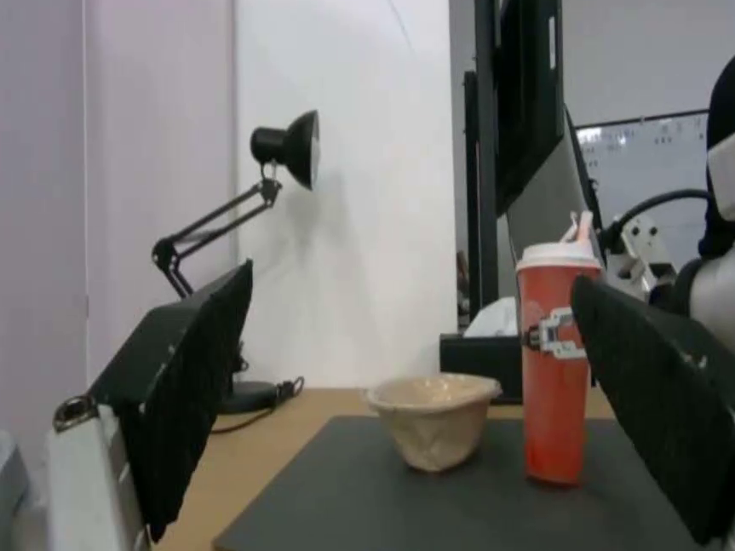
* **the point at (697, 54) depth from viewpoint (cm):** 284
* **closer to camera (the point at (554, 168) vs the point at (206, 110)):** point at (206, 110)
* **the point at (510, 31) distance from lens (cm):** 108
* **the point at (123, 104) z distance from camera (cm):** 109
